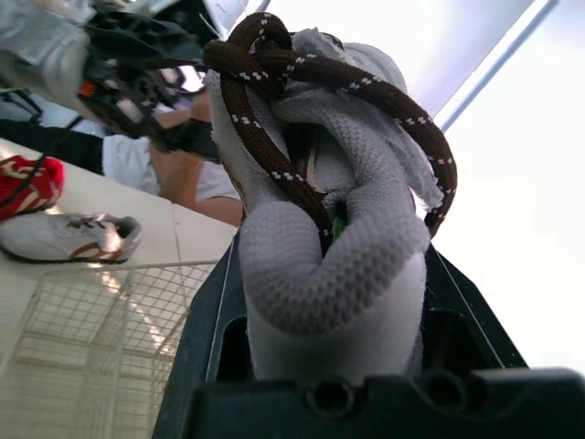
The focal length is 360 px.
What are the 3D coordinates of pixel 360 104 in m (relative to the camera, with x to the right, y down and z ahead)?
(0.014, -0.022, 0.070)

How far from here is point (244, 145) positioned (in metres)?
0.071

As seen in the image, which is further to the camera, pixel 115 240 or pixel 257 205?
pixel 115 240

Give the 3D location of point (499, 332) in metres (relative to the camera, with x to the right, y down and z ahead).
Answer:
(0.038, 0.020, 0.063)

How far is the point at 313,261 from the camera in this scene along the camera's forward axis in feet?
0.208

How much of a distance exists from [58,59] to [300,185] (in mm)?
270

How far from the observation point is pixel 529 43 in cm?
98.6

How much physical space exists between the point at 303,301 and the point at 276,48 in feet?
0.182

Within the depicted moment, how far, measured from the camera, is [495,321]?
0.211 ft

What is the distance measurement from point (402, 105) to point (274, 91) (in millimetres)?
26

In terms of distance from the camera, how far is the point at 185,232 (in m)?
0.701

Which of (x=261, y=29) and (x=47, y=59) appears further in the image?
(x=47, y=59)

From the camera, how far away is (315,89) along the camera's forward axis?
0.236 ft

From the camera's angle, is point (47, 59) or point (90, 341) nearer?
point (47, 59)

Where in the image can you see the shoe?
(335, 274)

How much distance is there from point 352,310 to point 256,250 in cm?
2.0

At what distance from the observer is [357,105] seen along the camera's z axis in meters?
0.070

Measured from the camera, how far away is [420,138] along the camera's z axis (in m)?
0.068
